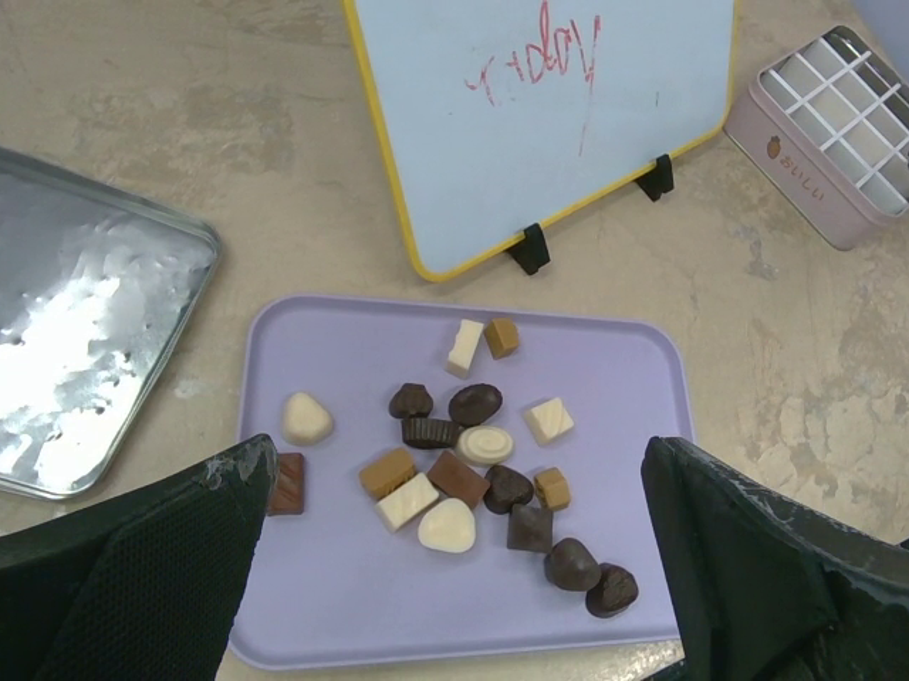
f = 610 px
Prompt: Would it be wrong to say the silver metal lid seen at x=36, y=355 is in the left half of the picture?
Response: no

Prompt: To bring the silver metal lid seen at x=36, y=355 and the gripper together by moving only the gripper, which way should it go in the camera view: right or left?
Response: left

